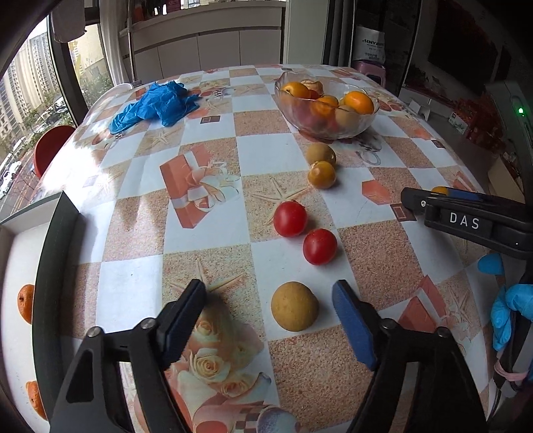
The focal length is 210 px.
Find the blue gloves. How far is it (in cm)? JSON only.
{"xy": [155, 105], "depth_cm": 21.2}
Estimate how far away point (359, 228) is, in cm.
14.8
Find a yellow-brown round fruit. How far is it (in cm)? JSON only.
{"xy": [294, 310], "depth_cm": 9.5}
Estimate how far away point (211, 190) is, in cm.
16.6
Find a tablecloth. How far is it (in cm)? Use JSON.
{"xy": [273, 153], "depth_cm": 19.4}
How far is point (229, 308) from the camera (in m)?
0.12
